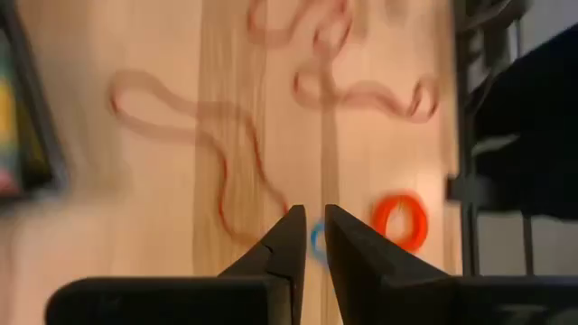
Distance between the surface at (371, 193) and the surface at (284, 131) please
Tell me briefly.
About 8.7 cm apart.
depth of the surface at (141, 239)
Tell me briefly.
Around 17.3 cm.
Can you tell if the surface at (148, 160) is closer to the camera than the surface at (371, 193)?
yes
quick check: the surface at (86, 222) or the surface at (284, 131) closer to cam? Tell me briefly.
The surface at (86, 222), I think.
what depth is the surface at (237, 162) at
Tell me briefly.
Looks like 19.8 cm.
